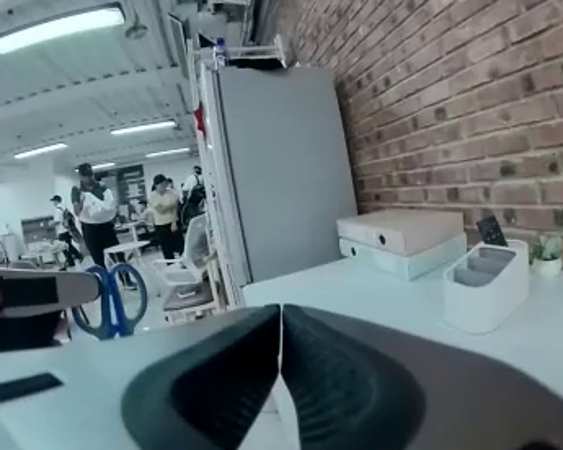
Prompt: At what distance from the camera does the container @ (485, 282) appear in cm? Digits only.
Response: 32.4

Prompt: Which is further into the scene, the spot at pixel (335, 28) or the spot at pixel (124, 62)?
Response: spot at pixel (124, 62)

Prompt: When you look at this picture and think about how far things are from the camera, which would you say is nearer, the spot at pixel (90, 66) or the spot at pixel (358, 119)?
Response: spot at pixel (358, 119)

